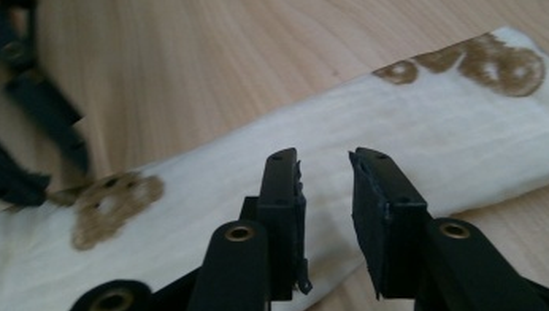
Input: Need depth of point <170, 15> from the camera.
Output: Maybe 20.9 centimeters.
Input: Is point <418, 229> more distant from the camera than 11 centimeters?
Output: No
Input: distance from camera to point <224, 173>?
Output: That's 14.4 centimeters.
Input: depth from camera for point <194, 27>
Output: It's 20.1 centimeters away.
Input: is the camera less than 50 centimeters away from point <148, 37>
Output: Yes
